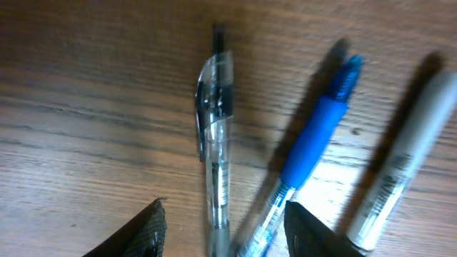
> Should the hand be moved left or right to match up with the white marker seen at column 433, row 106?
Right, no doubt.
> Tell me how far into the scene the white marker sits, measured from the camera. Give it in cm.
Looks like 8.9 centimeters.
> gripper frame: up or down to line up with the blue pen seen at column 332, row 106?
To aim directly at the blue pen seen at column 332, row 106, the end effector must shift, in its own frame, up.
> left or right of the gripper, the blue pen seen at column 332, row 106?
Right, that's it.
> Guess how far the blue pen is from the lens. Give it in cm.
Maybe 8.7 centimeters.
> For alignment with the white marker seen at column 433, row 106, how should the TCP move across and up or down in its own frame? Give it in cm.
The gripper should go 8.1 centimeters to the right and 4.1 centimeters up.
